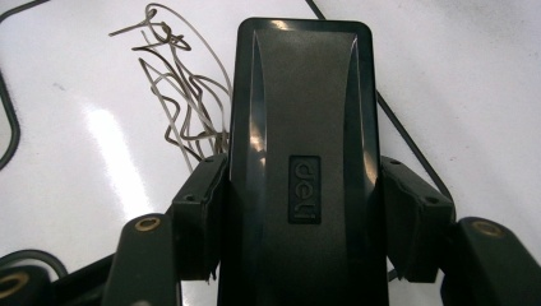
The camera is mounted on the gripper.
For the black eraser near (300, 158) versus the point at (44, 135), the deeper object is the point at (44, 135).
The depth of the point at (212, 222) is 67 mm.
Looking through the camera, the point at (319, 282) is about 72 mm away.
Of the point at (287, 47) and the point at (46, 15), the camera is farther from the point at (46, 15).
The camera is separated from the point at (480, 149) by 135 mm.
The point at (352, 142) has a depth from the camera of 80 mm.
As the crow flies, the black eraser near (300, 158) to the point at (46, 15) is 165 mm.
The Euclidean distance from the point at (212, 222) to the point at (352, 142) measures 45 mm.
